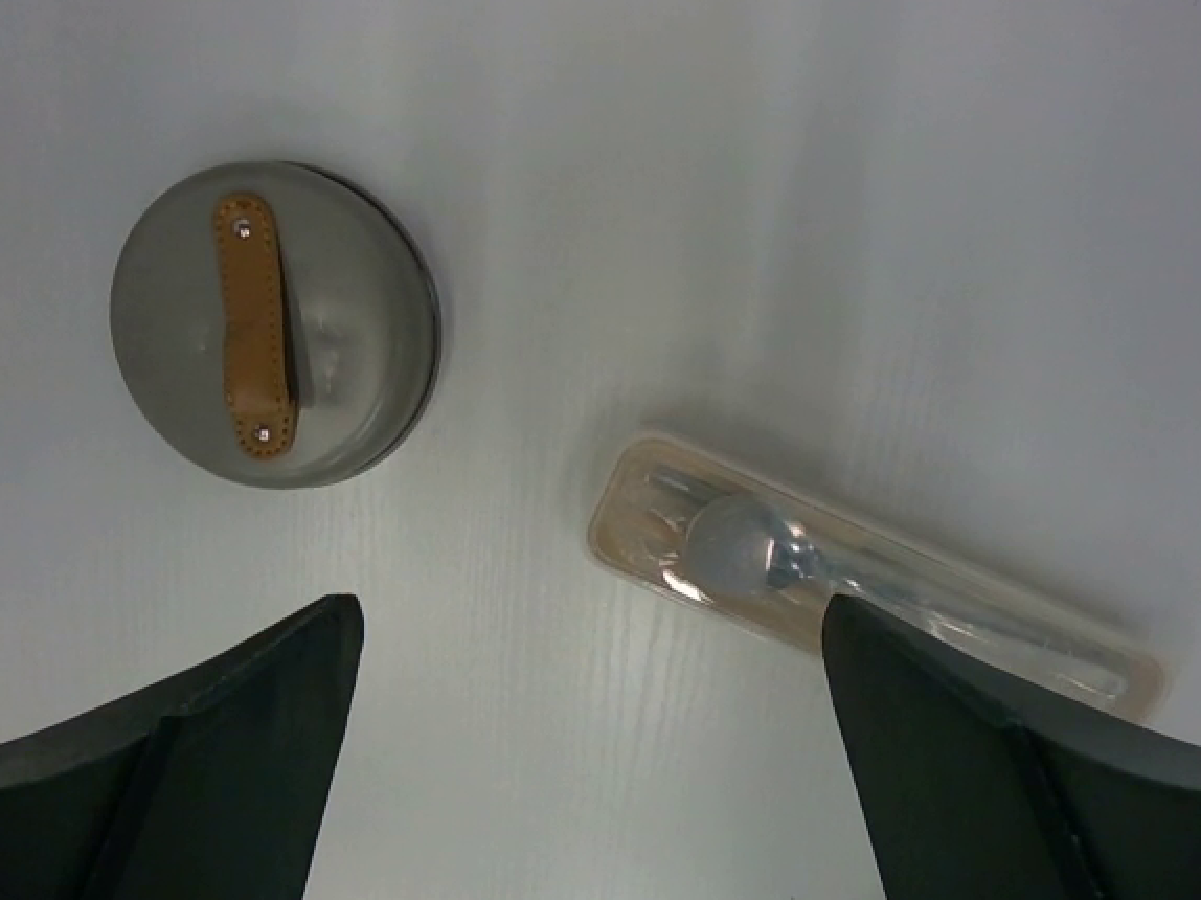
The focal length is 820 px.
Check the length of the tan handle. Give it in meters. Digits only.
0.083
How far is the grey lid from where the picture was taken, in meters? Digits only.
0.260
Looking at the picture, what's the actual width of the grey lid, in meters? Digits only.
0.106
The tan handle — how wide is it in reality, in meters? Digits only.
0.018
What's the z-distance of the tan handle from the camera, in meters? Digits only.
0.253
